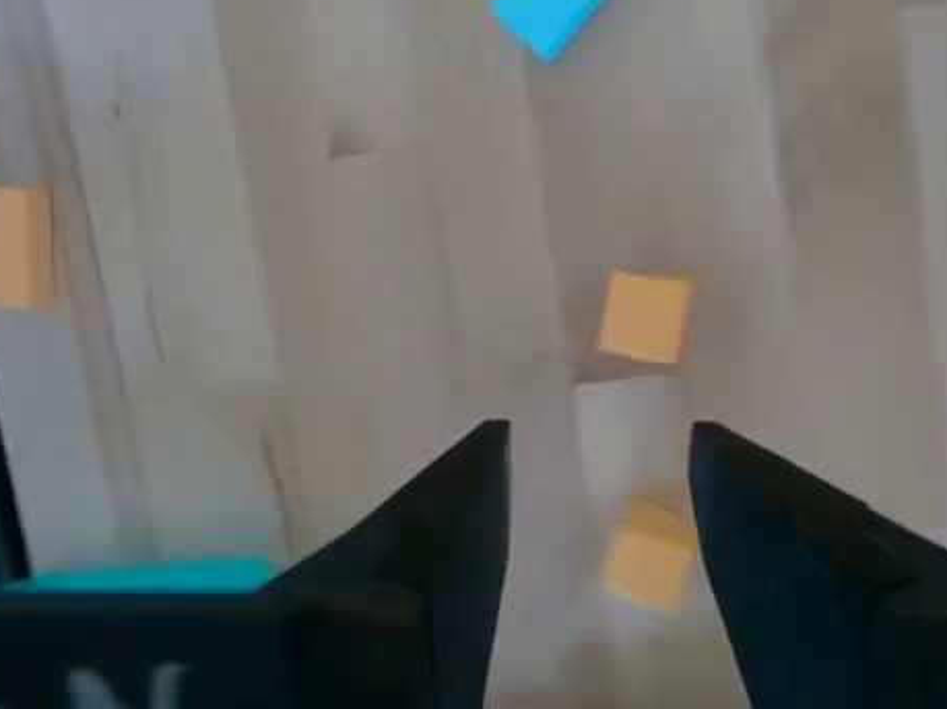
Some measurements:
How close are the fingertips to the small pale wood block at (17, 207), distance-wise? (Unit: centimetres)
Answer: 36
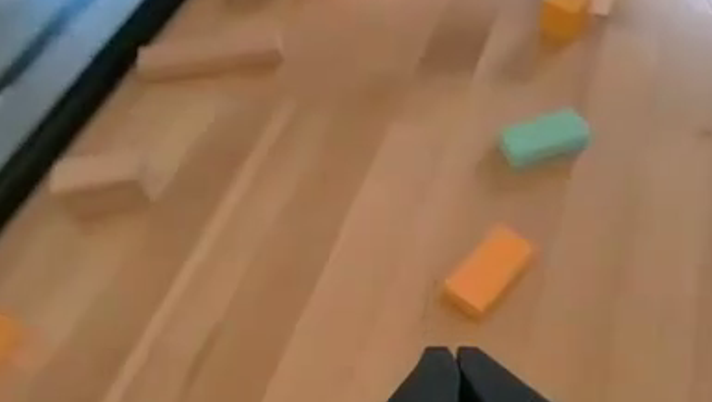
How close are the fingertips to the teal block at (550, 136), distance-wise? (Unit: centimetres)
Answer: 37
